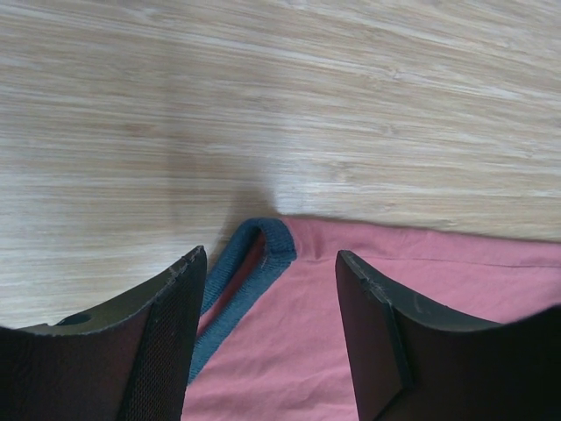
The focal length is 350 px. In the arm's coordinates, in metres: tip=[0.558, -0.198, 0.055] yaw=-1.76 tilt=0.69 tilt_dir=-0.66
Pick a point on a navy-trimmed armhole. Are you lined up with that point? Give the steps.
Navy-trimmed armhole: pixel (279, 253)
Spot straight below the gripper: (258, 238)
Error right in the image ≈ 0.008 m
Error up in the image ≈ -0.007 m
Image right, in the arm's axes = (cos(yaw), sin(yaw)) = (cos(-1.76), sin(-1.76)) = (-0.188, -0.982)
Image up, in the arm's axes = (-sin(yaw), cos(yaw)) = (0.982, -0.188)
Move = error right × image right + error up × image up = 0.008 × (-0.188, -0.982) + (-0.007) × (0.982, -0.188) = (-0.008, -0.007) m
Target = tip + move = (0.558, -0.198) + (-0.008, -0.007) = (0.550, -0.205) m
Distance to move = √((-0.008)² + (-0.007)²) = 0.011 m
Lined up (within 0.02 m)? 0.011 < 0.02, so yes
